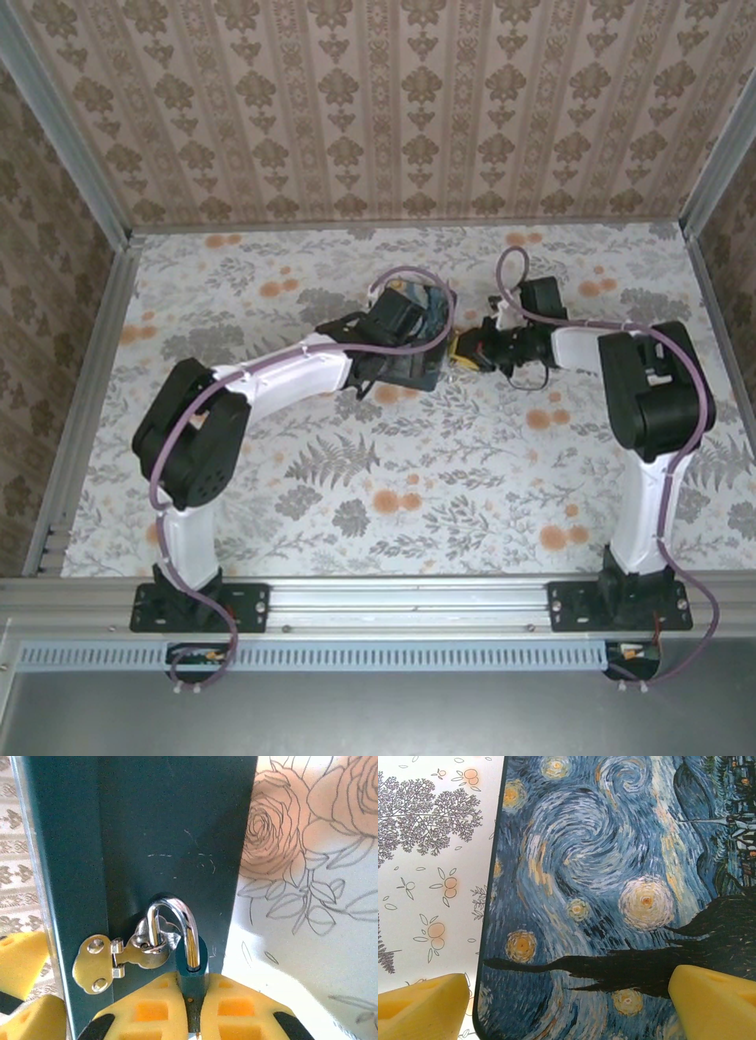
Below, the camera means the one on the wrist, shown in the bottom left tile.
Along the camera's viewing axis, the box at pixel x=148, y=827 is 0.074 m out.
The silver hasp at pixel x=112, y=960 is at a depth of 0.080 m.
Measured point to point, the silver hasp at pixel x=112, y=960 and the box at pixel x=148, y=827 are 0.047 m apart.
